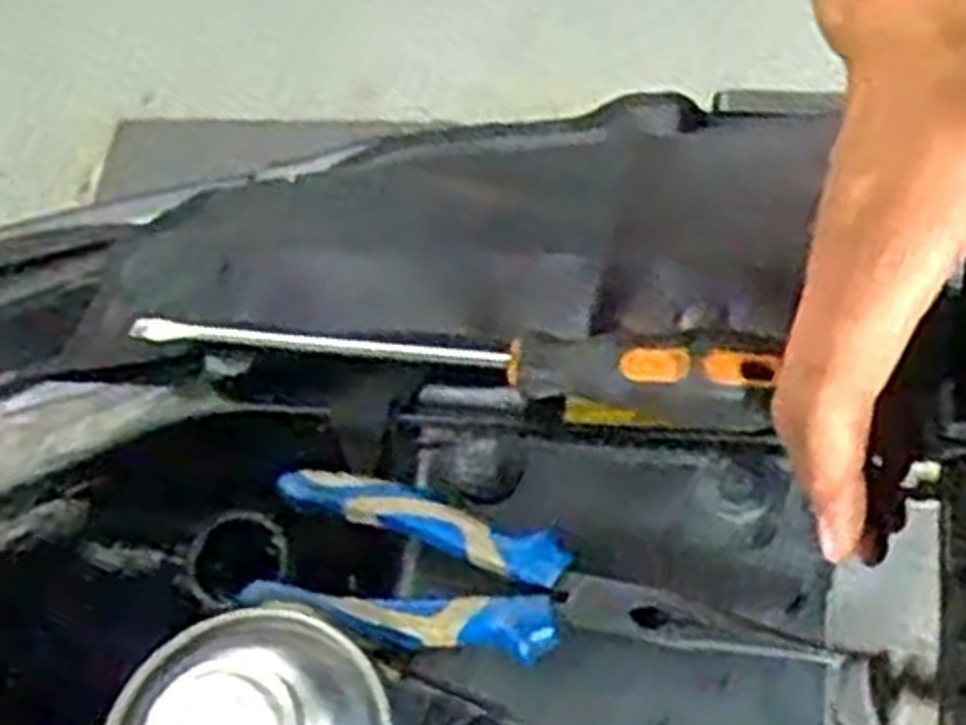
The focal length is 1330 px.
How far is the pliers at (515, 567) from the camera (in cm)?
44.8
